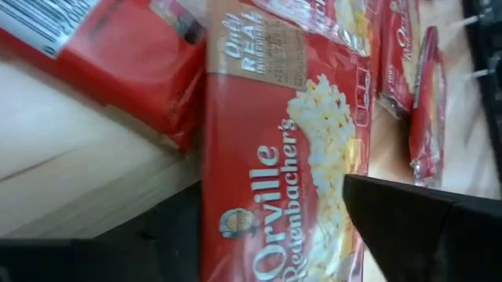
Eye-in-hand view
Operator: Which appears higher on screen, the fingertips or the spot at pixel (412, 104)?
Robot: The spot at pixel (412, 104).
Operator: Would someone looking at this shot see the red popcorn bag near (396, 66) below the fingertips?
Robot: No.
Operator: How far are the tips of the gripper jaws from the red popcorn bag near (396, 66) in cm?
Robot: 15.0 cm.
